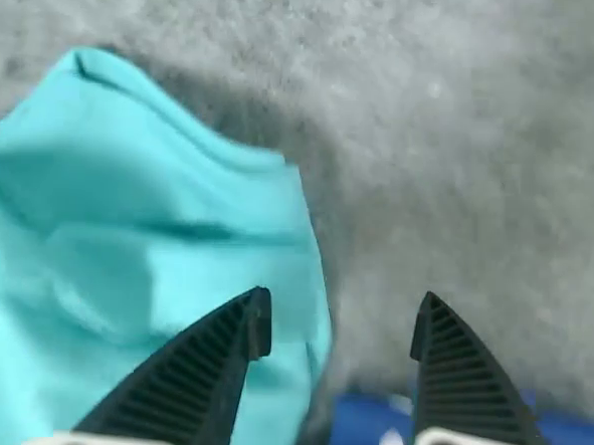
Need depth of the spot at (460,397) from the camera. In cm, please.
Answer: 8.8
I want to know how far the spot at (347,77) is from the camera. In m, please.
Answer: 0.148
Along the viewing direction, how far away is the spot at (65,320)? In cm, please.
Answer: 15.1
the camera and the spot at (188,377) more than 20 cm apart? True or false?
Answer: False.
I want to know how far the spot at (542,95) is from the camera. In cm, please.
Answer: 15.3
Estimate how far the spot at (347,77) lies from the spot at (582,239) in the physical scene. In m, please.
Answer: 0.107
